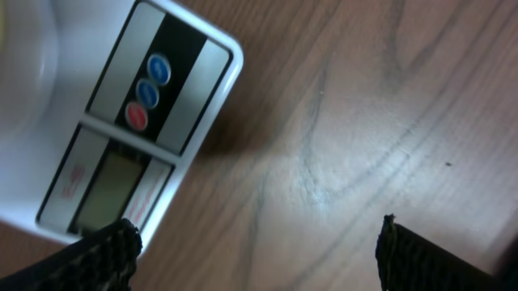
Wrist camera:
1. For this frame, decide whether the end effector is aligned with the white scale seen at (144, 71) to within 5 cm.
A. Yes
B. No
B
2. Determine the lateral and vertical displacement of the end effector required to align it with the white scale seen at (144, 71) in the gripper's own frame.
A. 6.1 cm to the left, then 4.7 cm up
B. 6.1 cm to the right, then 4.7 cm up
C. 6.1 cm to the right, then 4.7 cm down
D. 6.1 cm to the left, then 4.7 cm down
A
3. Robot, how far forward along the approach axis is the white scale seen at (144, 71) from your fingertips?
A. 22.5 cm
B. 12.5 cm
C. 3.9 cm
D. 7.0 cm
D
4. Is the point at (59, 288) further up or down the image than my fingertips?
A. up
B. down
B
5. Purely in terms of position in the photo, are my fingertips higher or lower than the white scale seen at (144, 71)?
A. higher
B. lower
B
